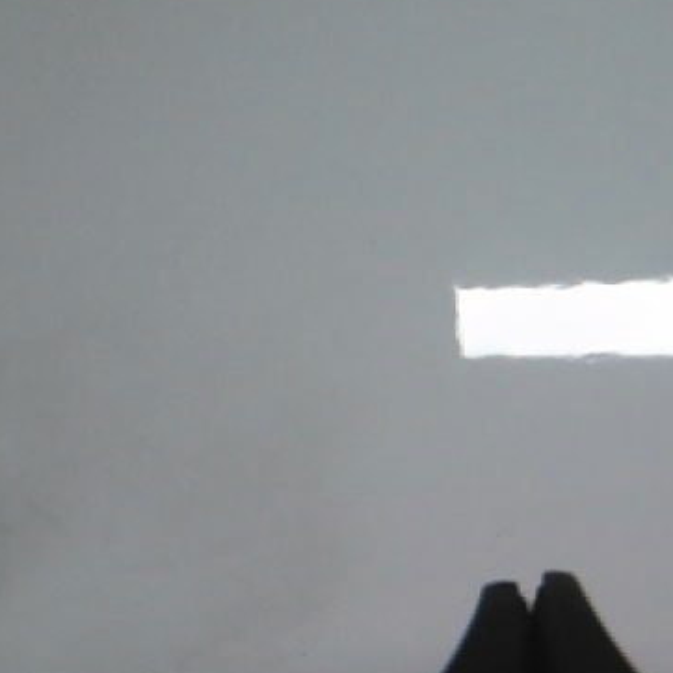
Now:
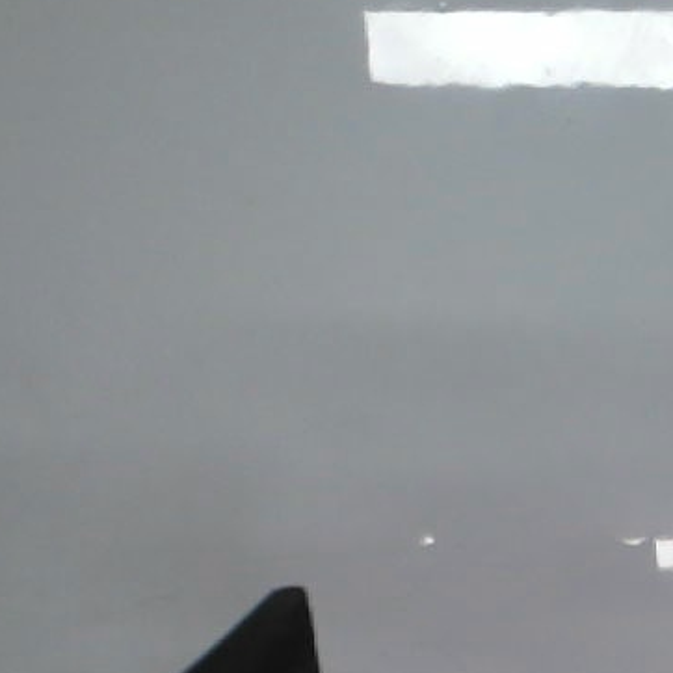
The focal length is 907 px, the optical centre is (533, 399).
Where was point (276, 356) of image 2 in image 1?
[375, 302]
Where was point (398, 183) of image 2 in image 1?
[499, 151]
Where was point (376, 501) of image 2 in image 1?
[469, 436]
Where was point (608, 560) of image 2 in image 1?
out of view
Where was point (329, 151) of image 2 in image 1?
[436, 129]
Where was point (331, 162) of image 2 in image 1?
[438, 138]
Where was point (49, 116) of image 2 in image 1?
[190, 113]
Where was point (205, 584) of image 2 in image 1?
[286, 522]
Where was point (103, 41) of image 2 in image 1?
[244, 55]
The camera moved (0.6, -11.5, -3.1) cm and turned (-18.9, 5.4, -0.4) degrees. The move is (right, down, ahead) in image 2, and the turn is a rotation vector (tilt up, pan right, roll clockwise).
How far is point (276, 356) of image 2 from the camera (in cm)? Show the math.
In image 1: (375, 302)
Lens distortion: small
With the camera's turn undone = (375, 302) rotated by (18.9, -5.4, 0.4) degrees = (266, -32)
Parallax in y = -32 - 356 = -388 px
Pixels from centre = -32 - 399 = -431 px
Depth = (focal length * move down - pixels from centre * move ahead) / parallax = (907 * (-11.5) - (-431) * (-3.1)) / (-388) = (-10430.5 - 1336.1) / (-388) = -11766.6 / (-388) = 30.3 cm
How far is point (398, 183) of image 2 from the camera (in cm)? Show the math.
In image 1: (499, 151)
Lens distortion: small
With the camera's turn undone = (499, 151) rotated by (18.9, -5.4, 0.4) degrees = (402, -222)
Parallax in y = -222 - 183 = -405 px
Pixels from centre = -222 - 399 = -621 px
Depth = (focal length * move down - pixels from centre * move ahead) / parallax = (907 * (-11.5) - (-621) * (-3.1)) / (-405) = (-10430.5 - 1925.1) / (-405) = -12355.6 / (-405) = 30.5 cm
